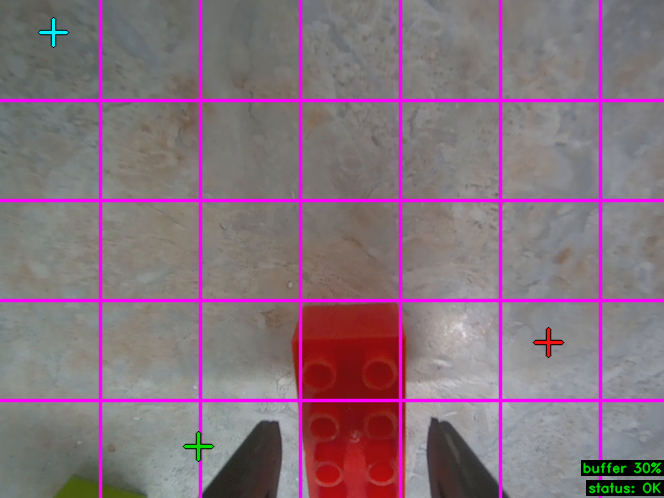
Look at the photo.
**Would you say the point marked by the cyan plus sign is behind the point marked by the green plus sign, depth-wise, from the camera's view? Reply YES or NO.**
NO

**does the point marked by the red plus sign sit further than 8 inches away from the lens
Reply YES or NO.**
NO

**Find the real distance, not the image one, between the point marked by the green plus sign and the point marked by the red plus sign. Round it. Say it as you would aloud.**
five inches

